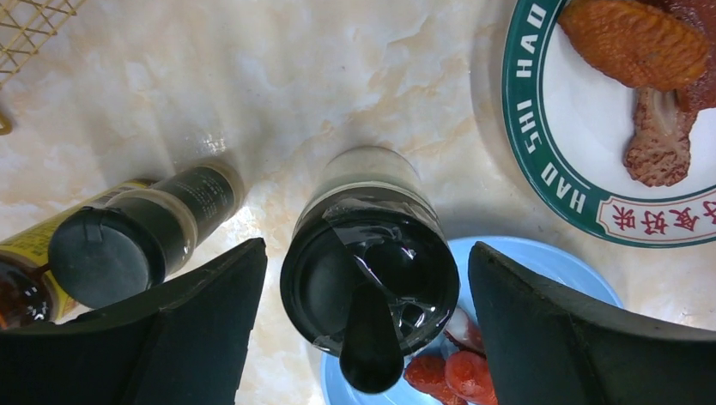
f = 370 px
What's the camera's distance to point <251, 347>?
1. 26.8 centimetres
2. 110.1 centimetres
3. 13.2 centimetres
4. 54.3 centimetres
1
What's the camera's distance to point <277, 331>?
1. 7.0 centimetres
2. 13.6 centimetres
3. 50.9 centimetres
4. 26.3 centimetres
4
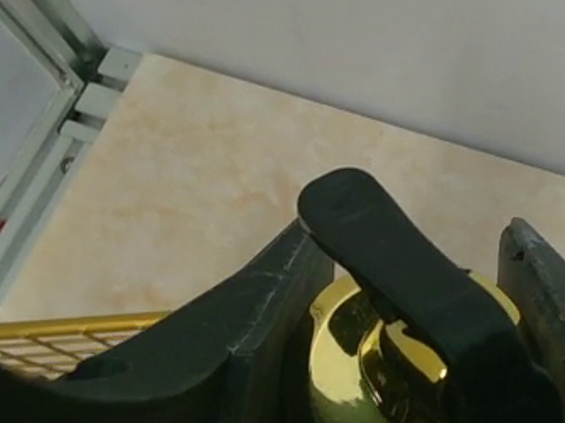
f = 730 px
What's the camera's distance to point <198, 408>?
1. 11.1 centimetres
2. 6.6 centimetres
2
What's the camera's distance to point <231, 322>?
1. 9.4 centimetres
2. 13.6 centimetres
1
